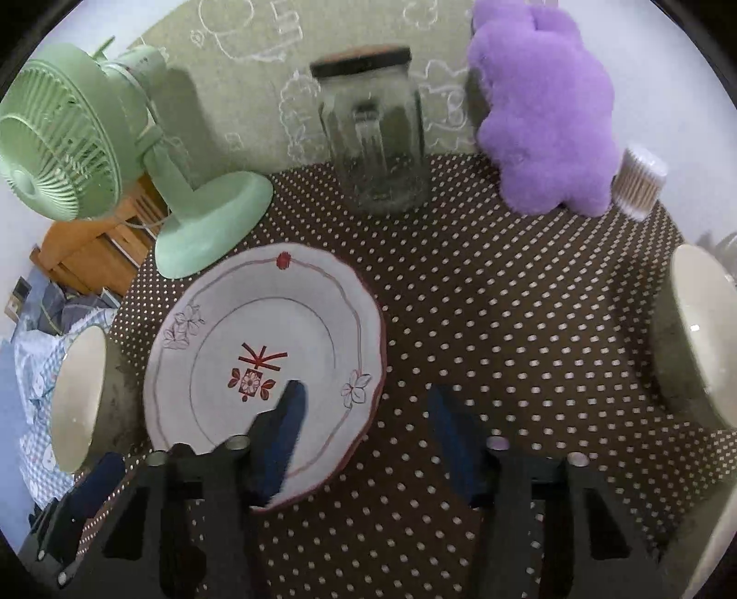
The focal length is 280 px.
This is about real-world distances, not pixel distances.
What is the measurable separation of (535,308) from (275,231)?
23.2 centimetres

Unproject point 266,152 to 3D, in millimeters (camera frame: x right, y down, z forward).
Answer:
(-127, -210, 307)

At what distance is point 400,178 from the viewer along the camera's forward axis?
0.20m

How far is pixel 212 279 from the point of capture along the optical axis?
0.20 meters

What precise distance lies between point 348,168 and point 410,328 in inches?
4.97

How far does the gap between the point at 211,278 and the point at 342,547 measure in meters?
0.20

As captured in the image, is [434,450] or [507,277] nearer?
[434,450]

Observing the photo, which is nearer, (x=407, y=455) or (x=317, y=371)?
(x=407, y=455)

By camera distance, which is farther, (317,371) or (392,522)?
(317,371)

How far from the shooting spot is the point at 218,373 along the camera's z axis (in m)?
0.18

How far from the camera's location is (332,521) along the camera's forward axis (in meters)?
0.13

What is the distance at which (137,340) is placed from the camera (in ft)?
0.74

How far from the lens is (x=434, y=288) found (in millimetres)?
189

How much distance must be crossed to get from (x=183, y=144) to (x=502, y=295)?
1.400 feet

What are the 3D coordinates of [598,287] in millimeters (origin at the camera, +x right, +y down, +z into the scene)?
(176, -22, 161)

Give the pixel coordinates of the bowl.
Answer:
(78, 396)

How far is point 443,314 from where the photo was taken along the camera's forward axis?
0.18m

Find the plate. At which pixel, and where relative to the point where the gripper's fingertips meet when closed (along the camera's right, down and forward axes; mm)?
[240,322], offset (-94, -31, 67)

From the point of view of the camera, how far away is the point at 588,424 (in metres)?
0.12
